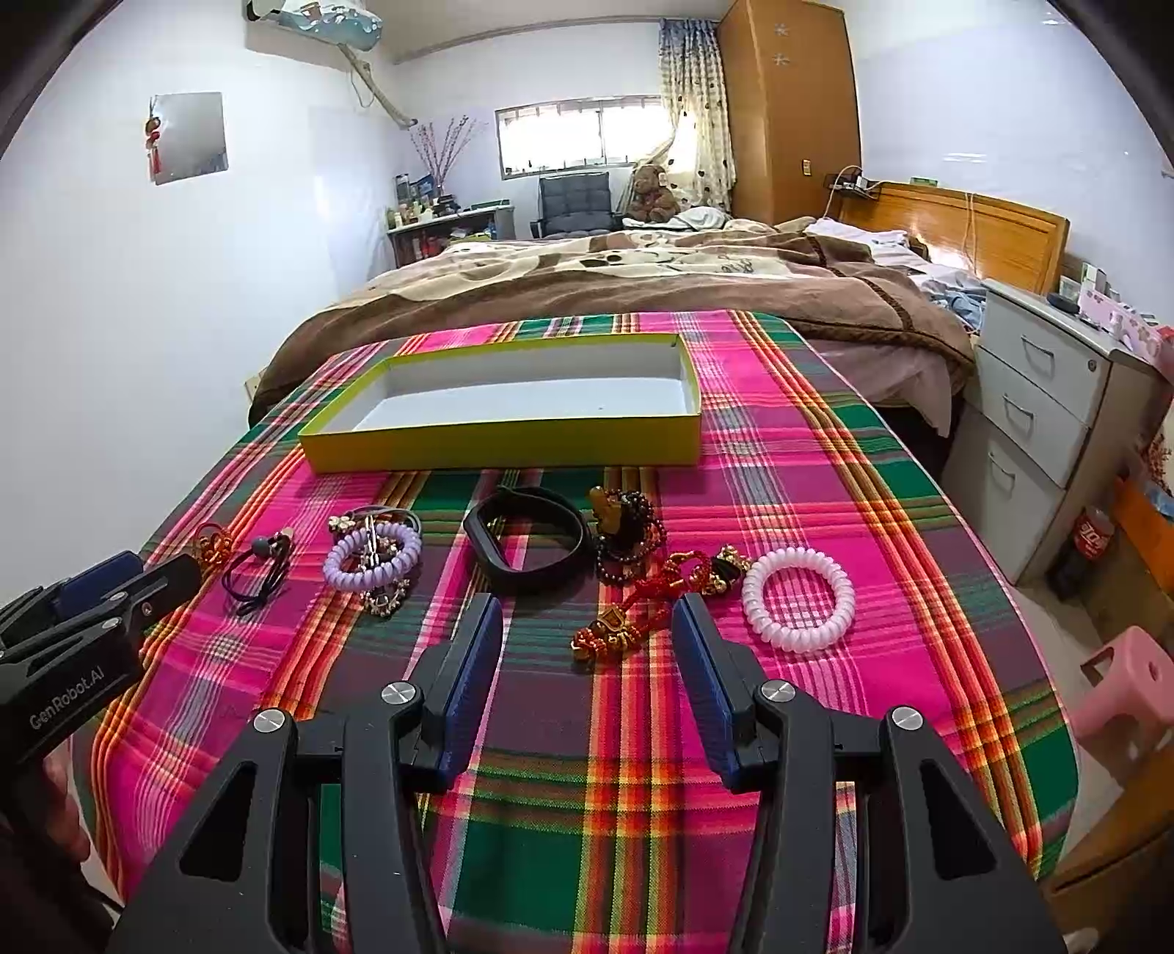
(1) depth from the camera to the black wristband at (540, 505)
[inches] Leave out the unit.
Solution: 9.0
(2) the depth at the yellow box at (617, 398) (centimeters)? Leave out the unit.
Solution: 33.5
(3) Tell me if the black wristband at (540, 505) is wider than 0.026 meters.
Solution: yes
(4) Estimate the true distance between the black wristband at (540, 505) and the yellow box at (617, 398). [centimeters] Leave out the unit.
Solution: 14.0
